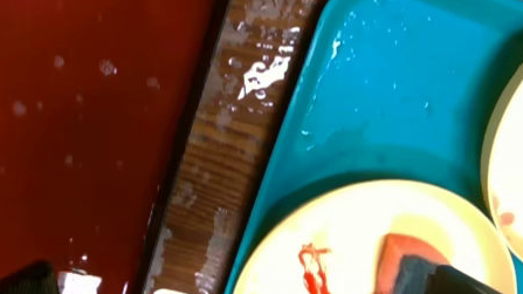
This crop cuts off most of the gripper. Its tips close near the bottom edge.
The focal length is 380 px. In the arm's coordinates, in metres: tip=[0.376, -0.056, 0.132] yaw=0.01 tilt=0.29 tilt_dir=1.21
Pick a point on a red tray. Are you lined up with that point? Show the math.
Red tray: at (6, 88)
Where the gripper would land: (217, 160)
Offset right in the image: about -0.117 m
Offset up in the image: about 0.043 m
Image right, in the arm's axes = (cos(yaw), sin(yaw)) = (cos(0.01), sin(0.01)) = (1.000, 0.010)
Image up, in the arm's axes = (-sin(yaw), cos(yaw)) = (-0.010, 1.000)
Move = offset right * image right + offset up * image up = -0.117 * (1.000, 0.010) + 0.043 * (-0.010, 1.000) = (-0.117, 0.042) m
New position = tip + move = (0.376, -0.056) + (-0.117, 0.042) = (0.259, -0.014) m
Distance to move = sqrt((-0.117)^2 + 0.042^2) = 0.124 m
Lined up (within 0.02 m)? 0.124 >= 0.02, so no
